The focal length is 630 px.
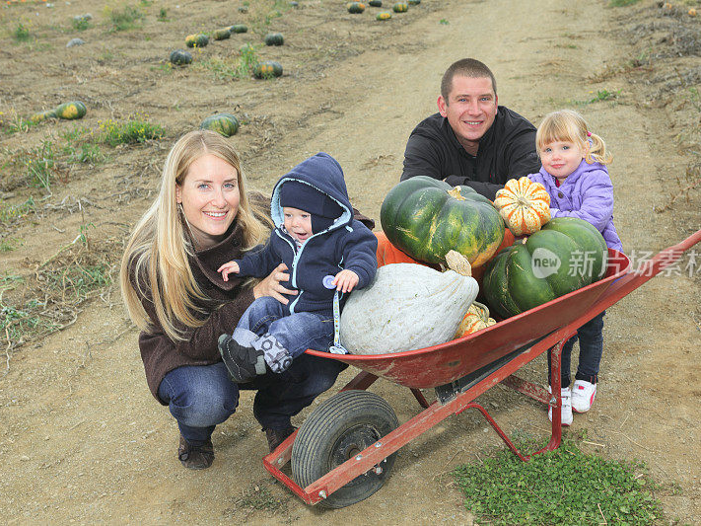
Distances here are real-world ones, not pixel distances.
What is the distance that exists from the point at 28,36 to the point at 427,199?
15.0 meters

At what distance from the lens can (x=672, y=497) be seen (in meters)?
3.20

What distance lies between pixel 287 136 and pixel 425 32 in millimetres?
7928

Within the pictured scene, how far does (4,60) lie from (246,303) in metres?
12.6

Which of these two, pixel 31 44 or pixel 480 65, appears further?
pixel 31 44

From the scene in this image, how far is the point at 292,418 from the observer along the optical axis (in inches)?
162

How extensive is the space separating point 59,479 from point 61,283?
2.44 m

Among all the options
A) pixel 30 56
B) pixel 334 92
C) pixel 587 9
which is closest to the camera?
pixel 334 92

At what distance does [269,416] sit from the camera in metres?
3.56

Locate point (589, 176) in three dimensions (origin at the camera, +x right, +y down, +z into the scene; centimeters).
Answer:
(139, -51, 367)

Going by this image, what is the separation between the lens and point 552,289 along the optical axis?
3.10 meters

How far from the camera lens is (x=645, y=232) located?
5.92 m

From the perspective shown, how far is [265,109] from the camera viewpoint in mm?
10129

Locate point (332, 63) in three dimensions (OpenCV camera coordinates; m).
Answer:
(-0.36, -4.00, 12.68)

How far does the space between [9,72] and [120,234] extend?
8.04m

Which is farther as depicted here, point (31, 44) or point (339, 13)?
point (339, 13)

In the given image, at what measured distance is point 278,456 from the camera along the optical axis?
3.21 m

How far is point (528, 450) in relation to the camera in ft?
11.8

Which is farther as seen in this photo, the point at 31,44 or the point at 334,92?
the point at 31,44

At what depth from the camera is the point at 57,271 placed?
5836 millimetres

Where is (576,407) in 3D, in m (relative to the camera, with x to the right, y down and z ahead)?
(1.39, 0.89, 3.88)

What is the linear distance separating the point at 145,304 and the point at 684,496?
2946 millimetres

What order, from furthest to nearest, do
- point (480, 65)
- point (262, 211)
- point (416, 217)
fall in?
point (480, 65) > point (262, 211) > point (416, 217)
